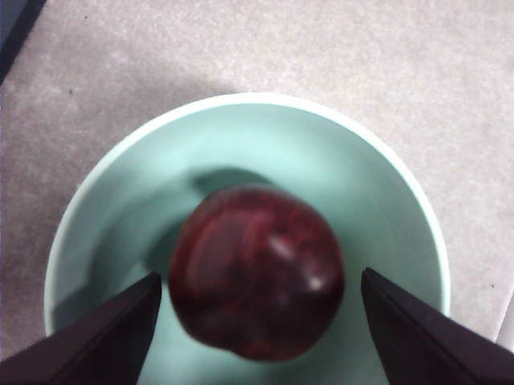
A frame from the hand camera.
The straight-line distance between the gripper tips and the teal bowl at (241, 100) is 60 mm.
The sideways and vertical offset from the gripper's axis to the dark maroon plum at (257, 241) is 3 mm to the left and 20 mm up.
